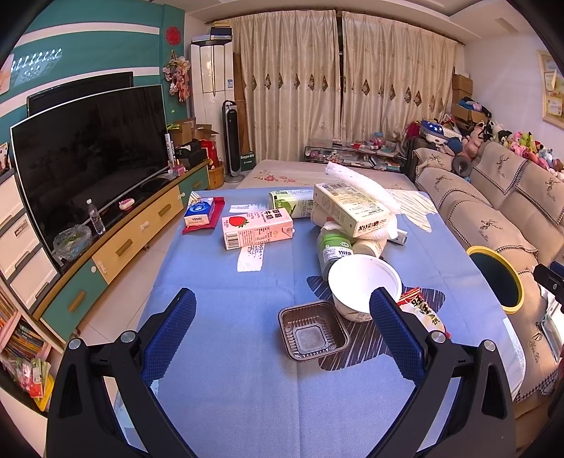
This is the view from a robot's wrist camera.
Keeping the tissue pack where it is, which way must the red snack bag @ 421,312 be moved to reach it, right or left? left
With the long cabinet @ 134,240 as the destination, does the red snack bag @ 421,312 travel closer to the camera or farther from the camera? farther
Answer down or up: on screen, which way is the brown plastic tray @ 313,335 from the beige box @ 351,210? down
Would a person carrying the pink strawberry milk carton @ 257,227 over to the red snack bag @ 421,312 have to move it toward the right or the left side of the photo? right
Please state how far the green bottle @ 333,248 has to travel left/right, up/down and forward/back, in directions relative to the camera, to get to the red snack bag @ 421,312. right by 4.9 in; down by 3.5 in; back by 2.4 in
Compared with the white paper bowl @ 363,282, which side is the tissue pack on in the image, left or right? left
